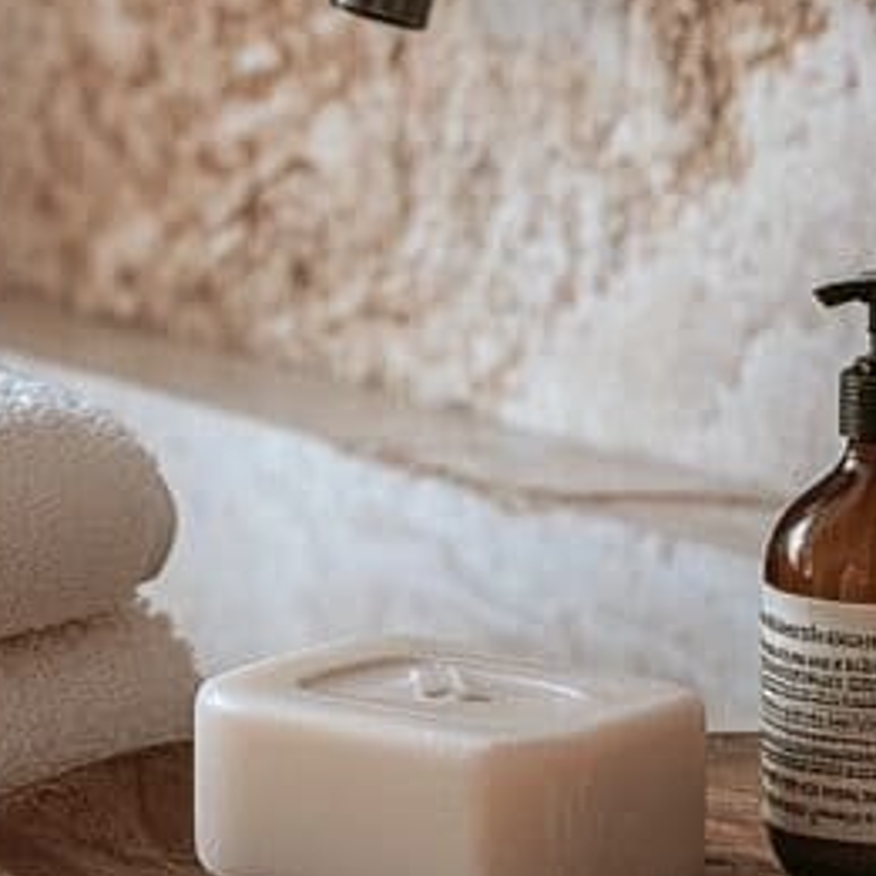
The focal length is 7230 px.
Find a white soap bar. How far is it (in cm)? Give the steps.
Position in the image: (448, 790)
Opposite edges: (196, 770), (703, 803)
Apparent size = sqrt((703 - 196)^2 + (803 - 770)^2) = 508 px
Physical size ≈ 8.9 cm
Depth = focal length * physical size / apparent size = 7230 * 8.9 / 508 = 126.7 cm
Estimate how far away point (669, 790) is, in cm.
127.6
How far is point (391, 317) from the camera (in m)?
1.75
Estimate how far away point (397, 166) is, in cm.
173.8
